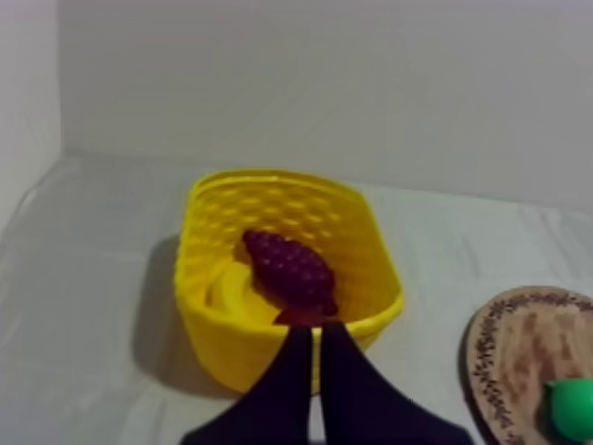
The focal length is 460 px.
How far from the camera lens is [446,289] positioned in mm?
537

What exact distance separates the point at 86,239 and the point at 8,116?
0.199 metres

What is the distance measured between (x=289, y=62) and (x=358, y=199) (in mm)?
258

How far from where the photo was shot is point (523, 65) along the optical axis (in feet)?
2.008

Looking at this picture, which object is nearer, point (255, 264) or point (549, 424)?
point (549, 424)

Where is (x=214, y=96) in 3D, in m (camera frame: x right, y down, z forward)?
(-0.121, -0.186, 0.653)

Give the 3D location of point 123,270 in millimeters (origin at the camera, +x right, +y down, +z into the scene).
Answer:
(-201, 55, 504)

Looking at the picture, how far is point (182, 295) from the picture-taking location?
13.34 inches

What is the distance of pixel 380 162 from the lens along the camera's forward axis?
2.326 ft

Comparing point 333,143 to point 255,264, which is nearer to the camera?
point 255,264

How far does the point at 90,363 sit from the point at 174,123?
0.402 meters

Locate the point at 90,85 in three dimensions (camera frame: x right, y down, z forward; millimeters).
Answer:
(-320, -212, 638)

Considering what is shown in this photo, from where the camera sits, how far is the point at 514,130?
673mm

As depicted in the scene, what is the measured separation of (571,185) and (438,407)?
54.2 cm

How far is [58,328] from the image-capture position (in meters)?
0.421

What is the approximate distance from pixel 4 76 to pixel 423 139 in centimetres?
60.8

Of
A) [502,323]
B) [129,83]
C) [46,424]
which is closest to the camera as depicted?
[46,424]

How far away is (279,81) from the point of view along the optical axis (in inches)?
25.23

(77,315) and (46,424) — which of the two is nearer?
(46,424)

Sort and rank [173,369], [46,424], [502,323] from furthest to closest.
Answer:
1. [502,323]
2. [173,369]
3. [46,424]

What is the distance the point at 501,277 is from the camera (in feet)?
1.864

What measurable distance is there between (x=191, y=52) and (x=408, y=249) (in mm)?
412

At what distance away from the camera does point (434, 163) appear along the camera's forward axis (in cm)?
70.8
